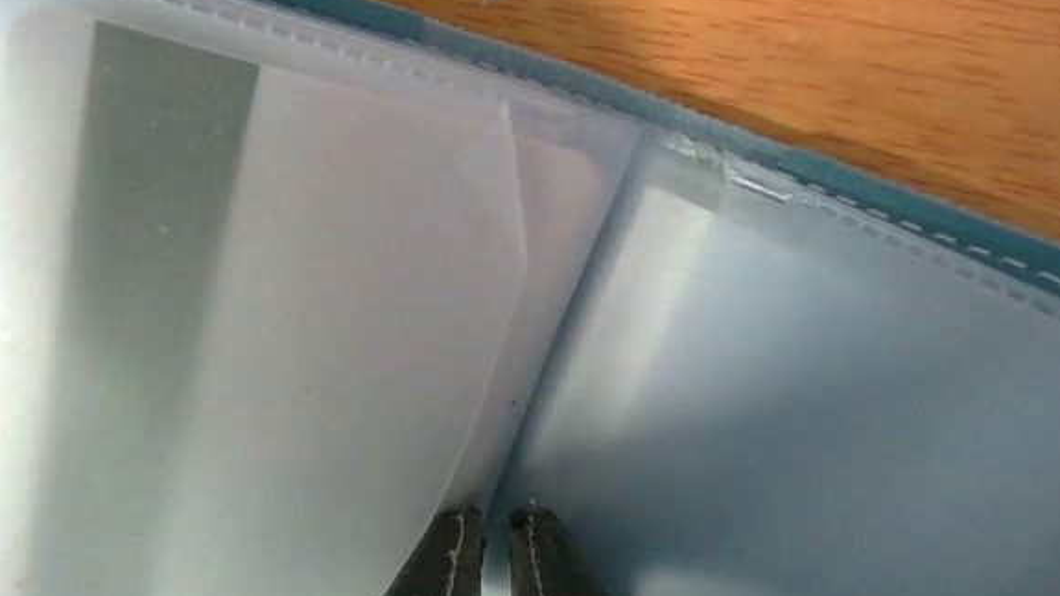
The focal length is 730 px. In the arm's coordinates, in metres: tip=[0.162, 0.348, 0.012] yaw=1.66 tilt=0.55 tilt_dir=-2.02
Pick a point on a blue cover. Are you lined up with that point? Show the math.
Blue cover: pixel (1053, 268)
Where the gripper would land: (497, 549)
Error right in the picture ≈ 0.056 m
Error up in the picture ≈ 0.041 m
Picture right, in the arm's axes = (cos(yaw), sin(yaw)) = (cos(1.66), sin(1.66)) = (-0.089, 0.996)
Picture up, in the arm's axes = (-sin(yaw), cos(yaw)) = (-0.996, -0.089)
Move = error right × picture right + error up × picture up = 0.056 × (-0.089, 0.996) + 0.041 × (-0.996, -0.089) = (-0.046, 0.052) m
New position = tip + move = (0.162, 0.348) + (-0.046, 0.052) = (0.116, 0.400) m
Length of the move = √((-0.046)² + 0.052²) = 0.069 m
Lined up (within 0.02 m)? 0.069 ≥ 0.02, so no
